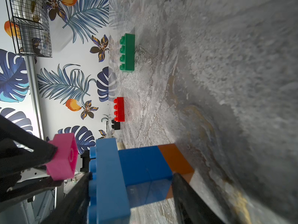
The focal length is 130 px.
Compute the depth of the blue block seen at [141, 164] in camera coordinates. 0.099m
Camera distance of pixel [192, 11]? 0.105m
Of pixel [192, 12] and pixel [74, 143], is the latter farther from the camera? yes
